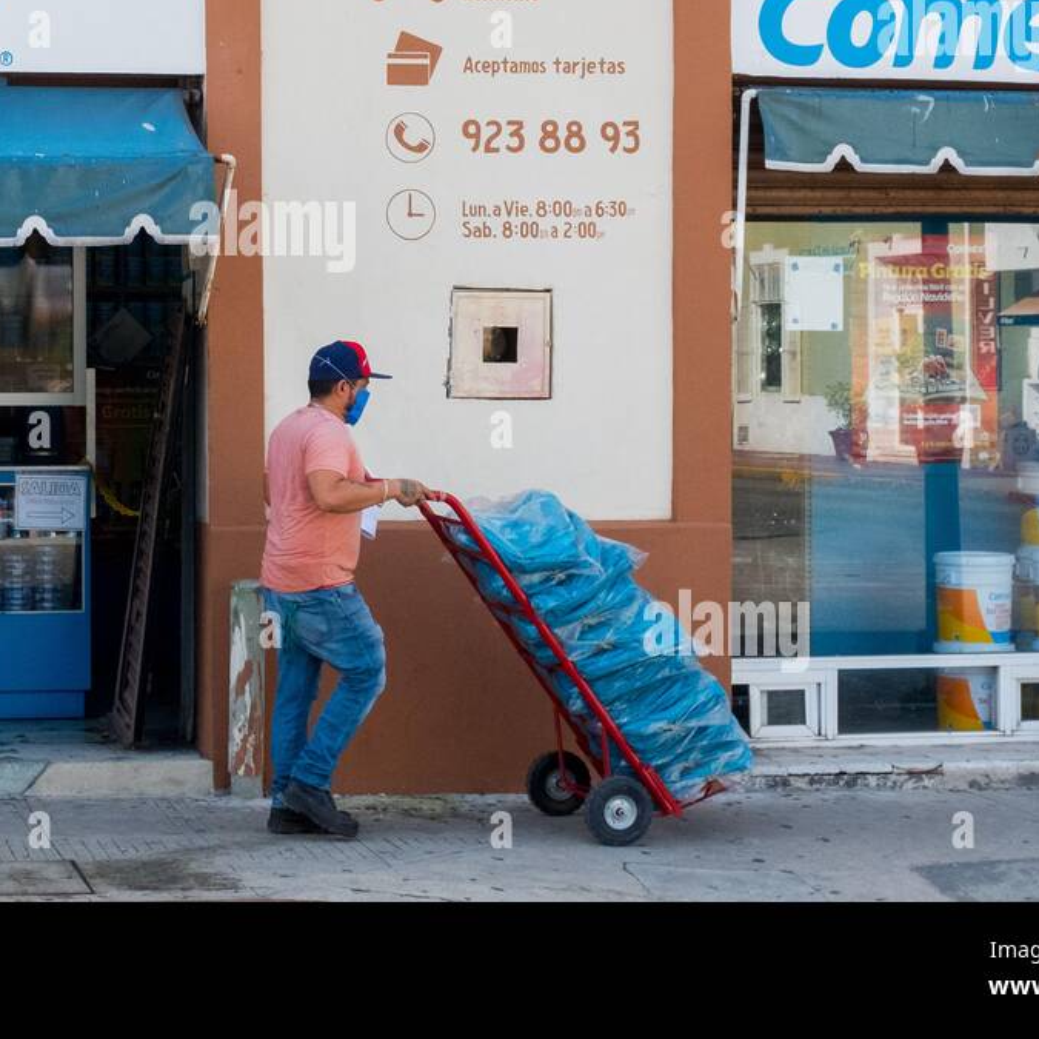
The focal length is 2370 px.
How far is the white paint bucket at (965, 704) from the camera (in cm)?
1057.8
